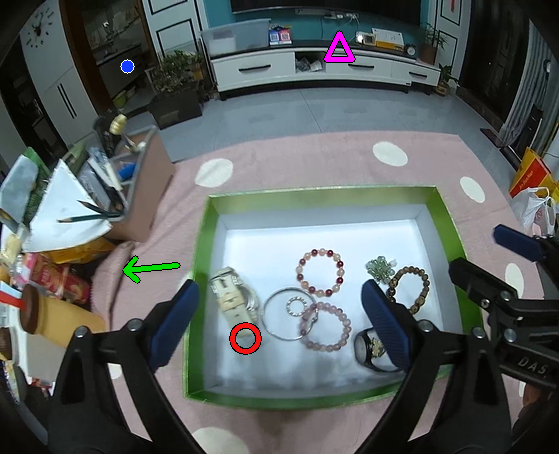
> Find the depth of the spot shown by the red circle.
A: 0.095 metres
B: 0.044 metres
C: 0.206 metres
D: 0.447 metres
C
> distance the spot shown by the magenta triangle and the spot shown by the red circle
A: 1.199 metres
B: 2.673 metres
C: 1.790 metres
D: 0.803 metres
C
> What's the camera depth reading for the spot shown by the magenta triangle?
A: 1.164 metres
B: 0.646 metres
A
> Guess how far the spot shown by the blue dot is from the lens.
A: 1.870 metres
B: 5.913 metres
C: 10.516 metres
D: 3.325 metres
A
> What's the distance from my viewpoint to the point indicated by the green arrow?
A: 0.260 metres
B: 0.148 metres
A
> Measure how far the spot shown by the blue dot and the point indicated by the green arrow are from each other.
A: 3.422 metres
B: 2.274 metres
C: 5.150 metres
A
